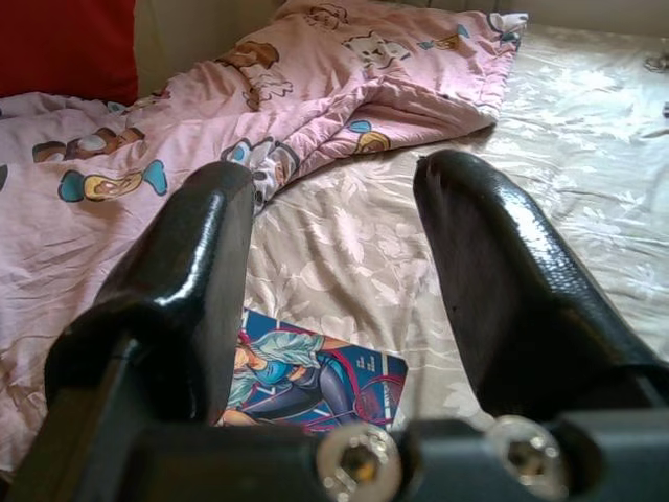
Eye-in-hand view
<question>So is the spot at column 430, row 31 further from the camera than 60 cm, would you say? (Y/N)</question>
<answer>Y</answer>
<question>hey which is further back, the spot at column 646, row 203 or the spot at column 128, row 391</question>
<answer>I'd go with the spot at column 646, row 203.</answer>
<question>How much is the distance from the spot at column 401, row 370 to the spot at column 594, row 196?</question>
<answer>My estimate is 46.6 cm.</answer>
